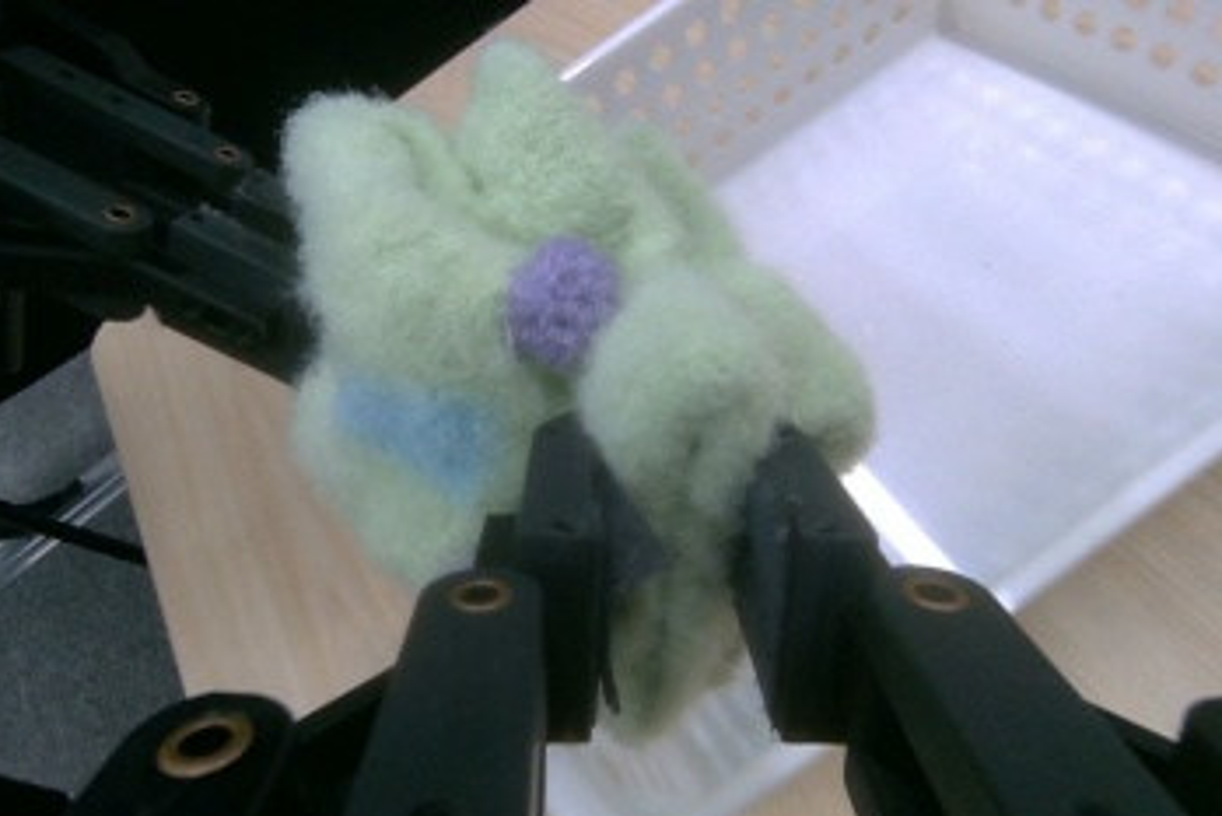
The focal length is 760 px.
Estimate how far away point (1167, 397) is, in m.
0.223
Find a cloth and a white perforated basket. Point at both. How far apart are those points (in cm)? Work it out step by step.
Cloth: at (551, 351), depth ≈ 8.8 cm
White perforated basket: at (1115, 229), depth ≈ 25.3 cm
Gap in the image plane ≈ 18.9 cm
Depth gap = 25.3 − 8.8 = 16.5 cm
Total distance = √(gap in the image plane² + depth gap²) = √(18.9² + 16.5²) = 25.1 cm
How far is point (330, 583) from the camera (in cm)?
28.8
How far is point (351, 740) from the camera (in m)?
0.062
